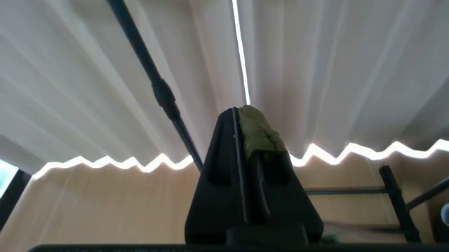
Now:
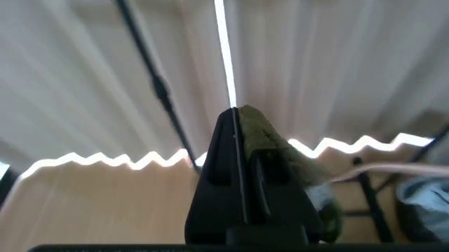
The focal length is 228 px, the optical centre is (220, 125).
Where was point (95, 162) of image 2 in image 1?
[104, 165]
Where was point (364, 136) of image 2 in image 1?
[395, 142]
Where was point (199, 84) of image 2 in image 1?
[211, 85]
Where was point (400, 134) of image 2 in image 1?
[439, 140]
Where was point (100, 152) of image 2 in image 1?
[107, 156]
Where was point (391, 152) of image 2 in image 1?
[425, 160]
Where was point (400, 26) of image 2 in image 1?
out of view
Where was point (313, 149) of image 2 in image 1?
[337, 155]
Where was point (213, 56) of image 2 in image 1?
[226, 55]
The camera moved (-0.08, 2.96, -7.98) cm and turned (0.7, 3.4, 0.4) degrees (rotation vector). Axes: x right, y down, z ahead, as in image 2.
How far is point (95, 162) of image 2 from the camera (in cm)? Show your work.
In image 1: (104, 165)
Lens distortion: small
Without the rotation = (104, 165) rotated by (-0.7, -3.4, -0.4) degrees = (86, 170)
Disparity in x = 86 - 95 = -9 px, too small to triangulate
Depth ≈ 139.5 cm
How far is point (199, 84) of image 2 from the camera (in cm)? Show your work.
In image 1: (211, 85)
Lens distortion: small
Without the rotation = (211, 85) rotated by (-0.7, -3.4, -0.4) degrees = (197, 88)
Disparity in y = 88 - 84 = 4 px, too small to triangulate
Depth ≈ 88.8 cm
